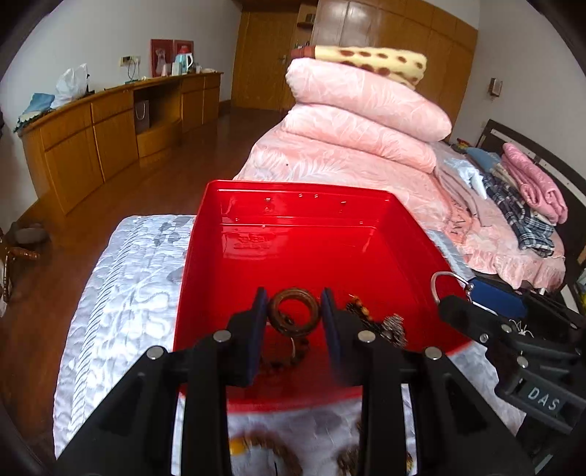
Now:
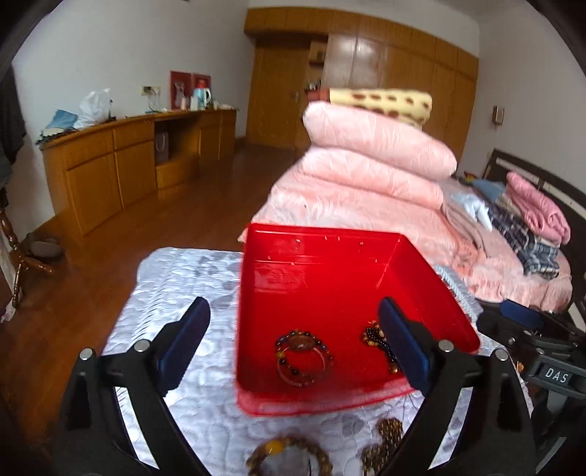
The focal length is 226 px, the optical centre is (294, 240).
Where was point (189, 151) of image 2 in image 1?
[171, 116]
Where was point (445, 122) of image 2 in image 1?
[440, 89]
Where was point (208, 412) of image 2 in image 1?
hidden
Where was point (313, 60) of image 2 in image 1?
[302, 23]
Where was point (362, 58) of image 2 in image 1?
[353, 22]
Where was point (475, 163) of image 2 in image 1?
[469, 132]
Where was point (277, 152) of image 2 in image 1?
[263, 114]
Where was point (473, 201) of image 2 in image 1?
[467, 167]
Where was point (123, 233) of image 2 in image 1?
[105, 206]
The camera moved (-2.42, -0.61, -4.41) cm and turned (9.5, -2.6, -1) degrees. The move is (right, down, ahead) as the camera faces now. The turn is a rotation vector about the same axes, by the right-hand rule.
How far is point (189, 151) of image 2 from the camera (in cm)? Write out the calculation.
Same point in image 1: (171, 116)
Lens distortion: too large to triangulate
Depth by eye ≈ 189.6 cm
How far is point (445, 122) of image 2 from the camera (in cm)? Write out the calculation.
Same point in image 1: (440, 89)
Lens distortion: too large to triangulate
Depth by eye ≈ 242.9 cm
